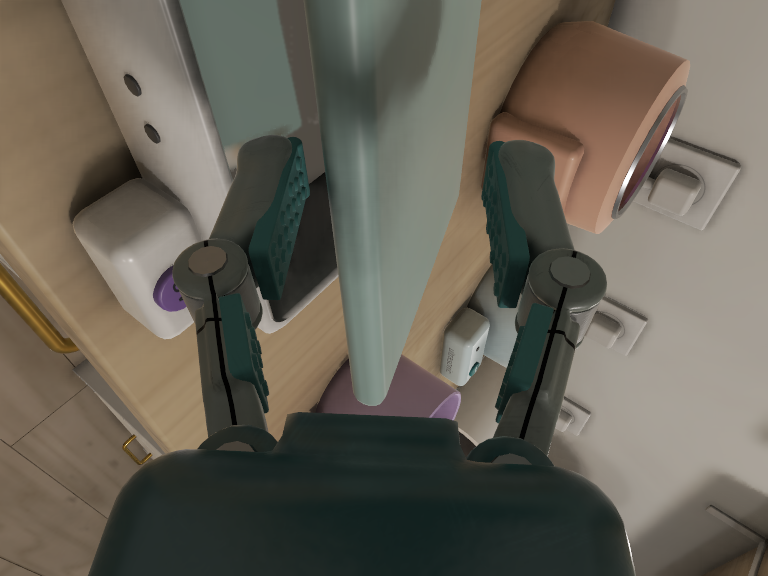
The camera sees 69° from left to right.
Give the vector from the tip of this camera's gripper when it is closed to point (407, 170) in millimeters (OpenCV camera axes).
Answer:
(4, -10, 22)

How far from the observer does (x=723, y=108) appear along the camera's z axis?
50.5cm

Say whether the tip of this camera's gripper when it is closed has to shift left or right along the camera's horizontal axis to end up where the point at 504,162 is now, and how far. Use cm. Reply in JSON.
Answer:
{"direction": "right", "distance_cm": 2.2}

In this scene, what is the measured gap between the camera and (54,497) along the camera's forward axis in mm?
1368

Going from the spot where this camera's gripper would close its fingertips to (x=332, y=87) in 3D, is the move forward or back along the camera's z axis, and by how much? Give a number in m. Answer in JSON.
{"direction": "back", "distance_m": 0.021}

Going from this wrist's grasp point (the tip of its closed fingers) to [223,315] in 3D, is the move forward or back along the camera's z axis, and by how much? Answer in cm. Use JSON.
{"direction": "back", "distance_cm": 2.9}

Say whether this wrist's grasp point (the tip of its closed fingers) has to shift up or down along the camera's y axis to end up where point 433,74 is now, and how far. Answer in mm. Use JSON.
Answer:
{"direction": "up", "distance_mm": 35}

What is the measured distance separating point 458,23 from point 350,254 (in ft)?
0.259

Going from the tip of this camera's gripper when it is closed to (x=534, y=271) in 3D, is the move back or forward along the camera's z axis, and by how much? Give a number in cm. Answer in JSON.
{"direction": "back", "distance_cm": 2.5}

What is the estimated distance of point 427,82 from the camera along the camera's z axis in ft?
0.455

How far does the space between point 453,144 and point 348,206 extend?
0.098m

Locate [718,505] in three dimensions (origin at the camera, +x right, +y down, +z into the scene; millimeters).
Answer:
(528, 344, 874)

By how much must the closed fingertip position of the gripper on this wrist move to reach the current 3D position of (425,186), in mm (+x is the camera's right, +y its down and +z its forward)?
(11, -11, 51)

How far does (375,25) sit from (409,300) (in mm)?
111

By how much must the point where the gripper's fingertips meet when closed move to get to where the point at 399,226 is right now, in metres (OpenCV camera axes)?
(0.002, 0.004, 0.029)

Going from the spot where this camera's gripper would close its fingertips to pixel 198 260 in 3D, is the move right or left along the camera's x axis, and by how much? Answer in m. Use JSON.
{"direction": "left", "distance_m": 0.034}

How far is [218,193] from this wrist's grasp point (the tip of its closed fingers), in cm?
6.1

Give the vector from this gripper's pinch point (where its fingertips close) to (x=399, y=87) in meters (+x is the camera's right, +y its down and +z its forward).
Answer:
(0.001, -0.021, -0.004)

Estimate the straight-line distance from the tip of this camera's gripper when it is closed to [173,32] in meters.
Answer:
0.059

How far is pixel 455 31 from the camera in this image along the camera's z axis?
15.8 cm
